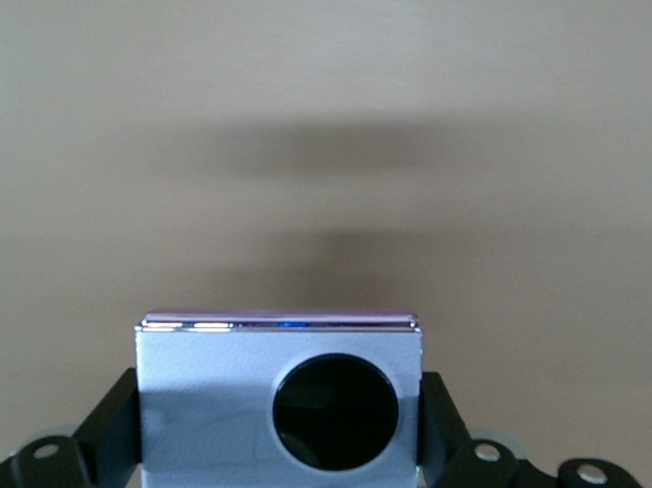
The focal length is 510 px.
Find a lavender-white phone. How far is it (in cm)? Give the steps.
Location: (279, 405)
Endpoints: (141, 407), (417, 407)
Size in pixels = 417 - 141 = 276 px
True size ≈ 7.1 cm
Depth = focal length × true size / size in pixels = 510 × 7.1 / 276 = 13.1 cm
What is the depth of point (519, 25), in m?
0.26
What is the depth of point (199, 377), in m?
0.13
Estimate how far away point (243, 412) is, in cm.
13.0
